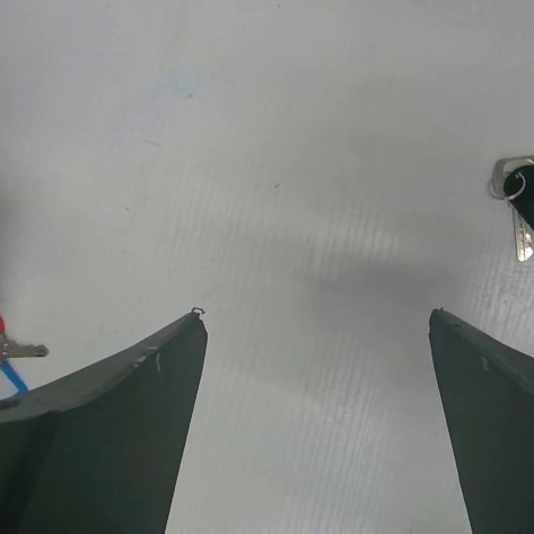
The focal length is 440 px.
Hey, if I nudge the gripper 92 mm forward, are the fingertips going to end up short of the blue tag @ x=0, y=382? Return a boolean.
false

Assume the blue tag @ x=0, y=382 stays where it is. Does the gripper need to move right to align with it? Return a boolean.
false

